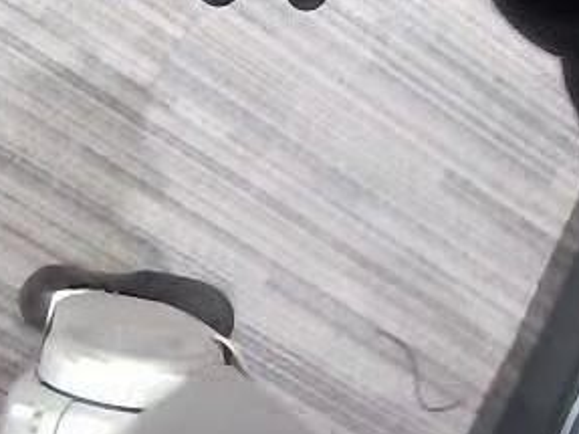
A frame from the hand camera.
pixel [485, 43] behind pixel [15, 291] (depth) (m) = 0.09
distance from camera to pixel [317, 164] (m) = 0.60
pixel [65, 57] depth value (m) = 0.54
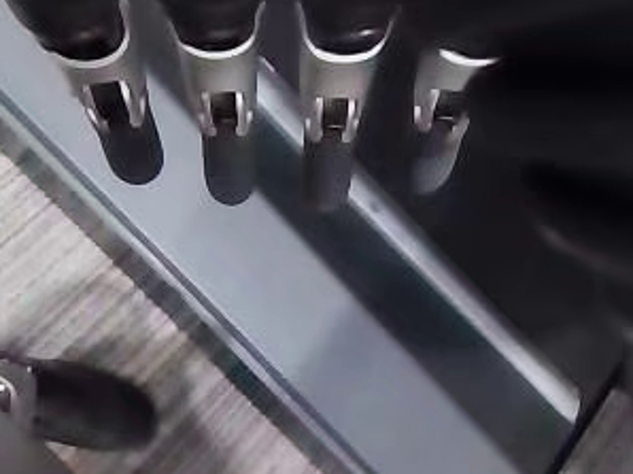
distance from camera to pixel [406, 215] (m) = 0.54
pixel [241, 88] depth value (m) = 0.15
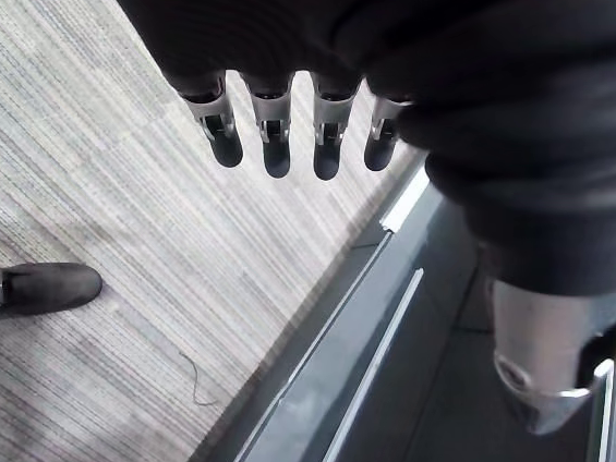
distance from camera to pixel [94, 181] (m) = 0.51
pixel [202, 330] depth value (m) = 0.57
